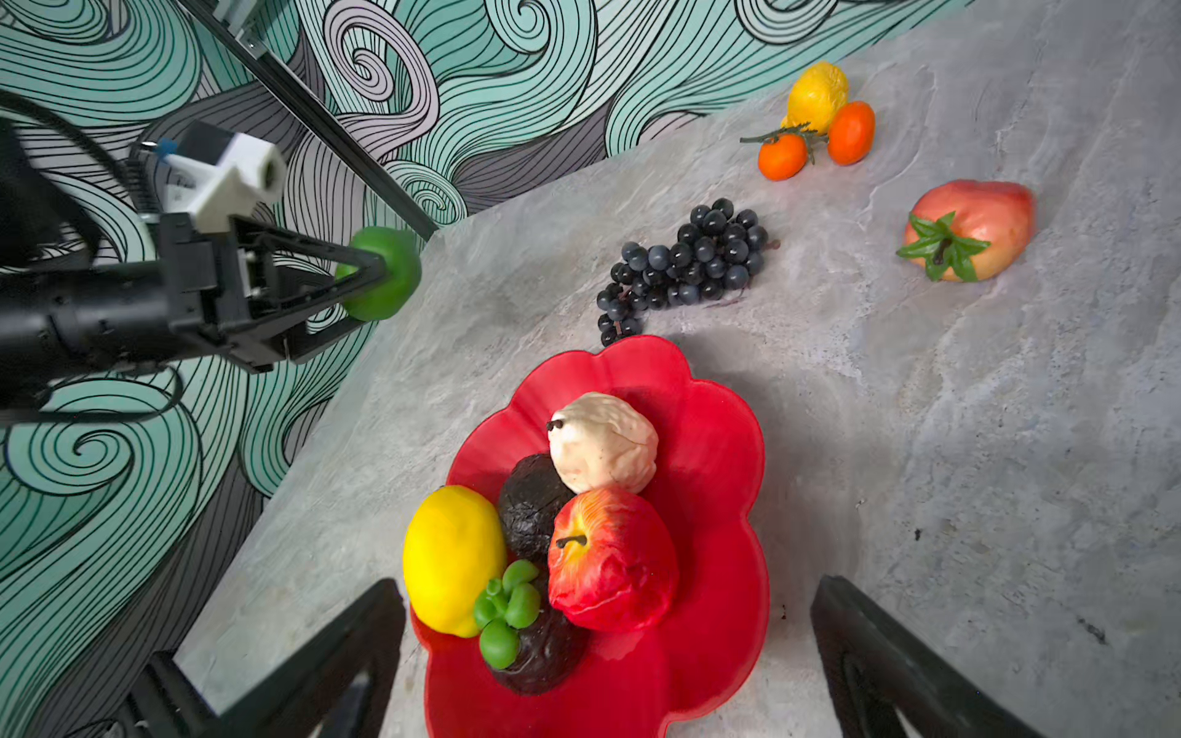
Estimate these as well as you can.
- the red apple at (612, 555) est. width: 7.1 centimeters
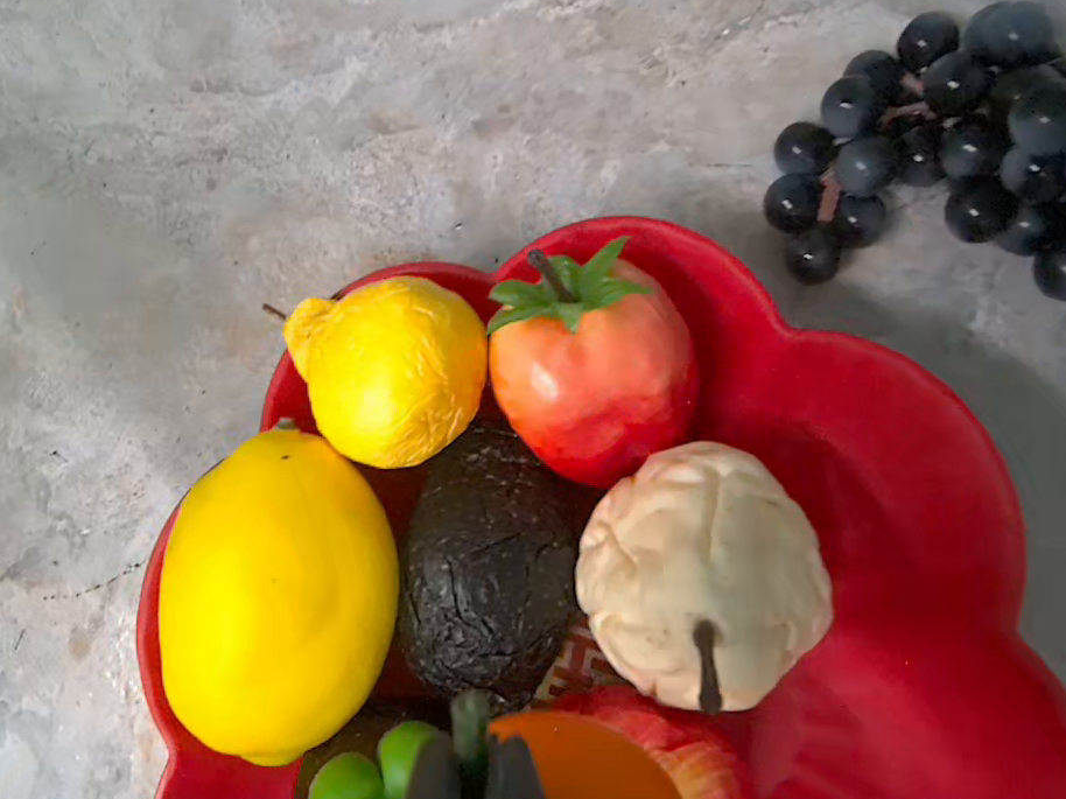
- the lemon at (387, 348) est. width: 5.1 centimeters
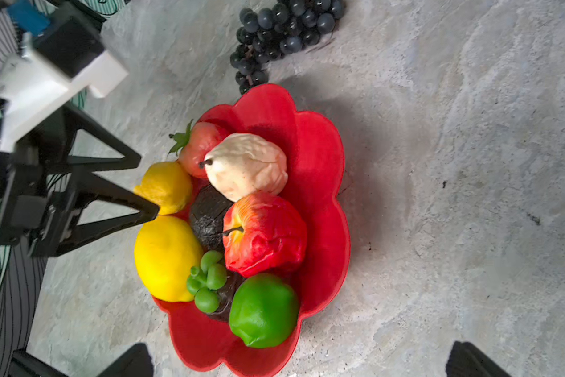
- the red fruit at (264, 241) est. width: 7.2 centimeters
